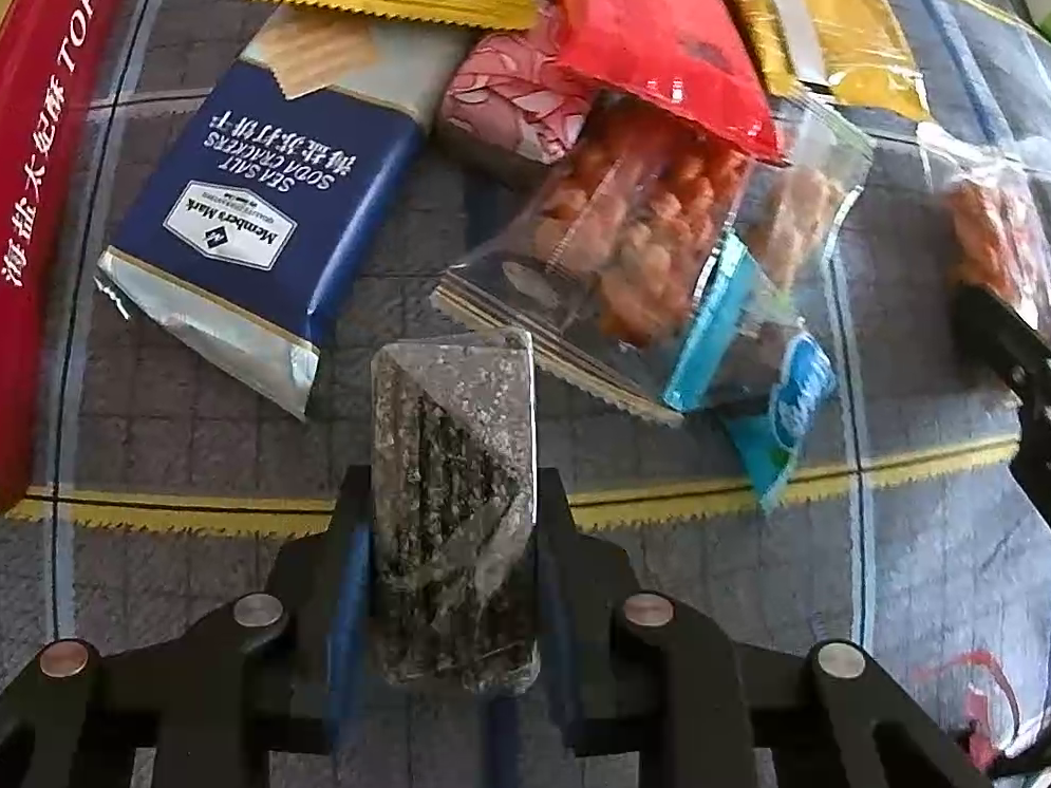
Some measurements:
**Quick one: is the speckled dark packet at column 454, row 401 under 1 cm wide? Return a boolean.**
false

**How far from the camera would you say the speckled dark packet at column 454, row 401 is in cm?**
10.7 cm

